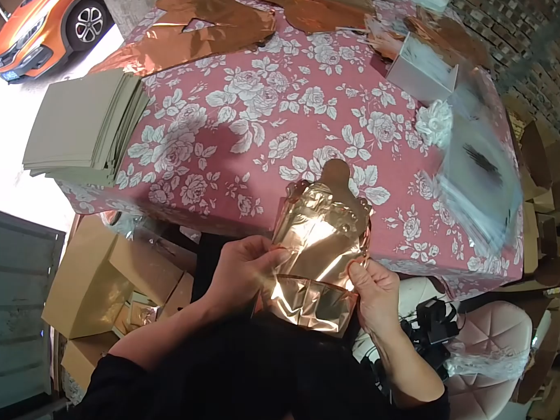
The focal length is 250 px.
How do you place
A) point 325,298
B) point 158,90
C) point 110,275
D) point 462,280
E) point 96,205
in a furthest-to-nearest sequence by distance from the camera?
point 110,275 > point 462,280 > point 96,205 > point 158,90 > point 325,298

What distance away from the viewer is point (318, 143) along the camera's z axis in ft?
1.186

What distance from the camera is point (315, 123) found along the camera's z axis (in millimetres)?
370

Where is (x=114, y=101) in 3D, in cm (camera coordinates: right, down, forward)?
(-24.5, -16.4, 28.7)

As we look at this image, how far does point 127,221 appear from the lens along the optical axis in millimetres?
632

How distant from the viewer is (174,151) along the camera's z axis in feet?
1.118

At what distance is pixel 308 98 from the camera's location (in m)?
0.380

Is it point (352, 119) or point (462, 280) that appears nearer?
point (352, 119)

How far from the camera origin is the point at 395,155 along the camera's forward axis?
1.201 ft

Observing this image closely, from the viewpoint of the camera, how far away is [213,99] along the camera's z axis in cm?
36.6

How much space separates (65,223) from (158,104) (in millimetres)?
1400

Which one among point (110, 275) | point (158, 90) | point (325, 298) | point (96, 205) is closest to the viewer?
point (325, 298)

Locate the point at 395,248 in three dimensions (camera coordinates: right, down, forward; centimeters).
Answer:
(16.5, 5.5, 32.9)

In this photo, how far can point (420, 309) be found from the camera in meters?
0.612

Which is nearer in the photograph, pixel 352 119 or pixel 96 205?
pixel 352 119

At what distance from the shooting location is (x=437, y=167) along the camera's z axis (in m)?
0.369

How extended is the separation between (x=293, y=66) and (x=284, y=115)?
0.115 meters

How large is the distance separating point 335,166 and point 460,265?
0.899ft

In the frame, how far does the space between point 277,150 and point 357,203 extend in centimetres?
13.6

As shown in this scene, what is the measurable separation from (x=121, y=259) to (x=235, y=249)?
684 mm

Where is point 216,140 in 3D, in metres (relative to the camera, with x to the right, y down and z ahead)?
(-0.093, -0.102, 0.349)

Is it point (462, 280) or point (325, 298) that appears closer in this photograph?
point (325, 298)

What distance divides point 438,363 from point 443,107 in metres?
0.729
